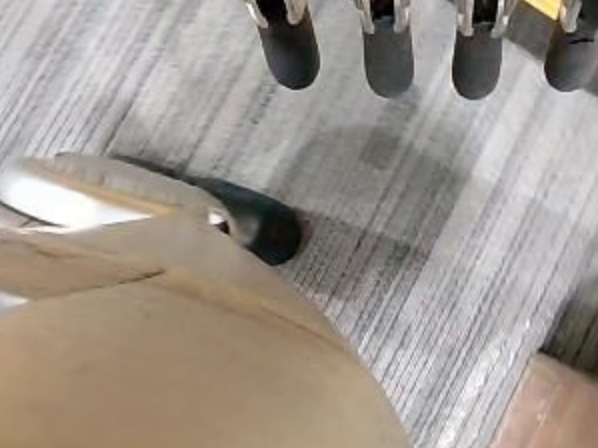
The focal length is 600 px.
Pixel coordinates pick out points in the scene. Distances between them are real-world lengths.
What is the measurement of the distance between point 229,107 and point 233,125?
0.019m

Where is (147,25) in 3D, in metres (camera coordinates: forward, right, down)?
(0.597, -0.137, -0.187)

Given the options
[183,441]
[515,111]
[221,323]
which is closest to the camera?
[183,441]

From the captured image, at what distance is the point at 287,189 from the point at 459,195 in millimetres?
164

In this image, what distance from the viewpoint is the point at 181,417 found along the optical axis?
10.8 centimetres

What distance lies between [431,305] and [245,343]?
18.13 inches

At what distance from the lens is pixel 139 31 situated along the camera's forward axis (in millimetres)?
597

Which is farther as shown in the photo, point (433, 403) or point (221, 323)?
point (433, 403)

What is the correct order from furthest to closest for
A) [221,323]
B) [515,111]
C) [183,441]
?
[515,111] → [221,323] → [183,441]

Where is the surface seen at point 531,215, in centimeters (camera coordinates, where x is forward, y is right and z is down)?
(57.1, 23.1, -0.9)

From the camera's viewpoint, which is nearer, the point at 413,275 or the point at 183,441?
the point at 183,441

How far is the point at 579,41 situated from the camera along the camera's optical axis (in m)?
0.139

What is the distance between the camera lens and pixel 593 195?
1.875 ft

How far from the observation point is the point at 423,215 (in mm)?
569

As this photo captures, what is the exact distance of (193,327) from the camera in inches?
5.26

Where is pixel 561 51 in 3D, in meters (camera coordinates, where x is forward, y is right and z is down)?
(0.146, 0.068, -0.045)

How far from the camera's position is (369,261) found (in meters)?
0.570

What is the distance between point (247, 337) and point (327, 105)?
45.1cm

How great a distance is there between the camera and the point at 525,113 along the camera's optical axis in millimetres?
569

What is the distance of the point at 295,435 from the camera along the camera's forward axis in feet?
0.384

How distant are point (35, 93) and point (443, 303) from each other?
1.377ft

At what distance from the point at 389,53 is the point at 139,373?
104 mm
